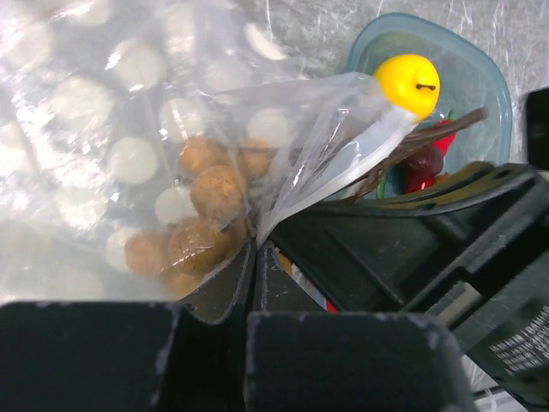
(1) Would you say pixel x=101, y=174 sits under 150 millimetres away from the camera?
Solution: no
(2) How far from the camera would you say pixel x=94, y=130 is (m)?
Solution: 0.286 metres
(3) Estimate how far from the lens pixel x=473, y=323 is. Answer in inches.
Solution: 5.1 inches
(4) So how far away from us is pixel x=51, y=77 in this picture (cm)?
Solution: 27.7 centimetres
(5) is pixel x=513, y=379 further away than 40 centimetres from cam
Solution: no
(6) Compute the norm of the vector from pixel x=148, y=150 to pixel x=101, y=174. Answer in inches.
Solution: 1.8 inches
